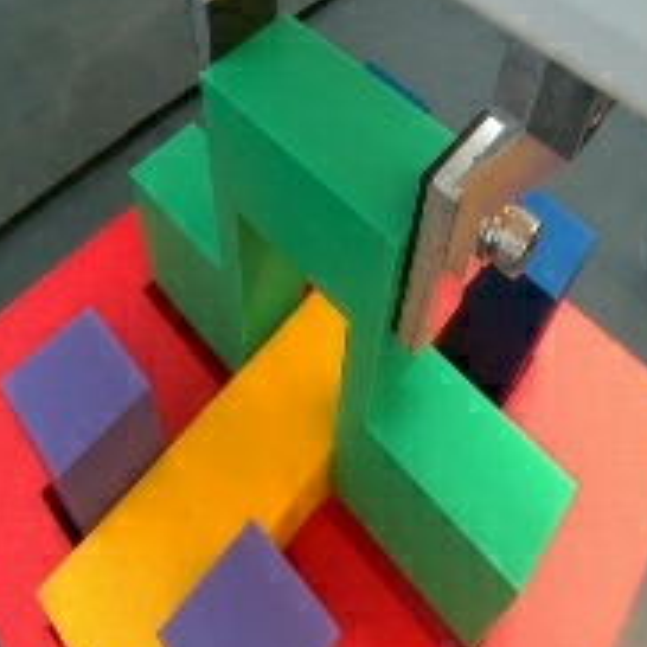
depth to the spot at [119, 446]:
15.4 cm
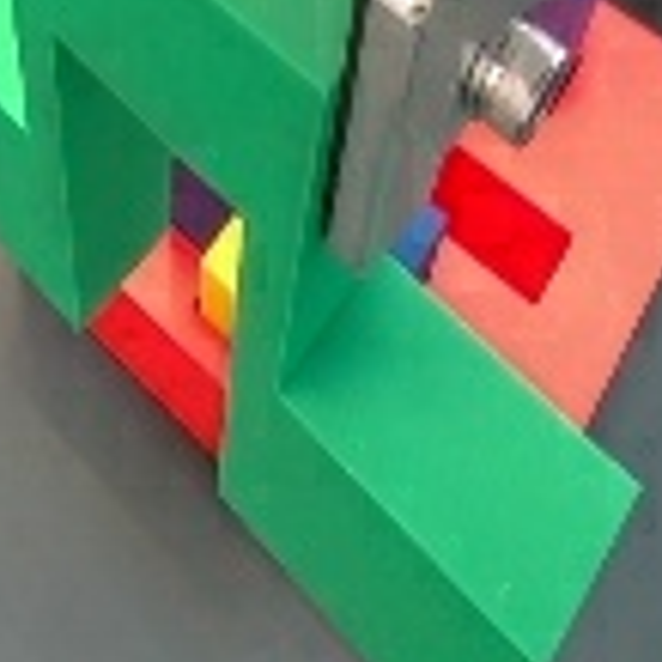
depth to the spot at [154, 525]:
38.8 cm
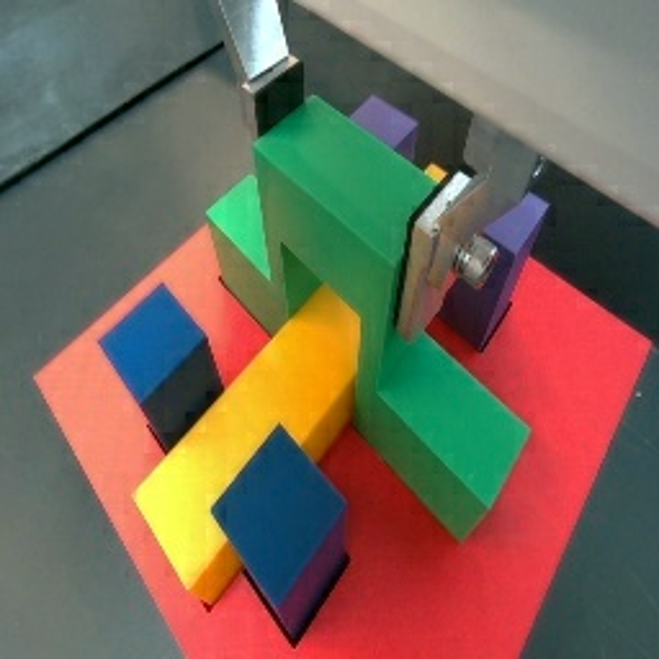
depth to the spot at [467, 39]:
6.8 cm
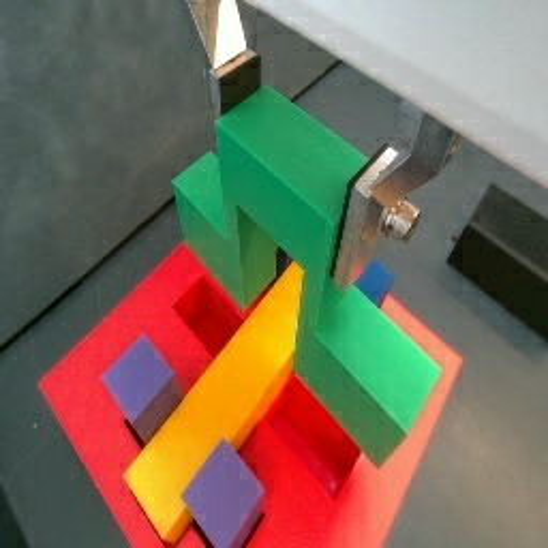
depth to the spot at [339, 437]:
24.5 cm
